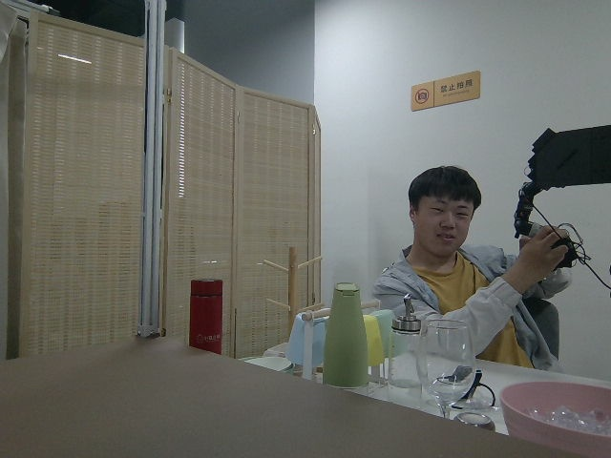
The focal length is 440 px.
Input: What depth would a depth sensor at the camera report for the surface at (356, 374)?
Output: 67 centimeters from the camera.
Input: what is distance of the surface at (535, 61) to the camera
Output: Maybe 220 centimeters.
Input: How do the surface at (54, 329) and the surface at (237, 412) compare, which is closer to the camera?
Output: The surface at (237, 412) is nearer the lens.
Input: Which of the surface at (228, 414) and the surface at (413, 66) is the camera farther from?
Output: The surface at (413, 66) sits farther back.
Input: Tell me the distance between the camera and the surface at (537, 116).
Output: That's 218 centimeters.
Input: What's the straight distance from the surface at (228, 414) over to the surface at (356, 374)?
Output: Looks like 23 centimeters.
